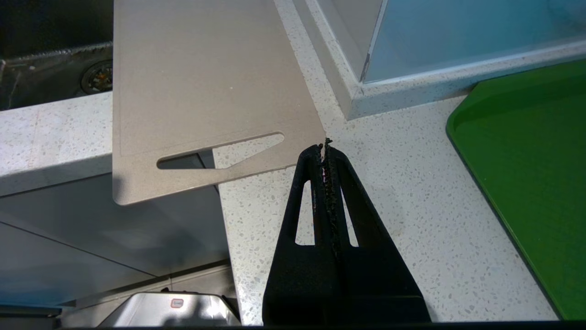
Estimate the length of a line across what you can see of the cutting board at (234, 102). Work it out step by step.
Physical size ≈ 26.2 cm
Edges: (113, 102), (312, 102)
Apparent size = 312 - 113 = 199 px
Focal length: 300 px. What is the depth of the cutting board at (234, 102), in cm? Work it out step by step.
Depth = focal length × physical size / apparent size = 300 × 26.2 / 199 = 39.5 cm
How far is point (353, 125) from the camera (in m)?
0.373
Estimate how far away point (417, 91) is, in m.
0.365
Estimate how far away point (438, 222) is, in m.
0.316
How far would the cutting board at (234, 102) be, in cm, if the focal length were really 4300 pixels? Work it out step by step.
Depth = focal length × physical size / apparent size = 4300 × 26.2 / 199 = 566.1 cm
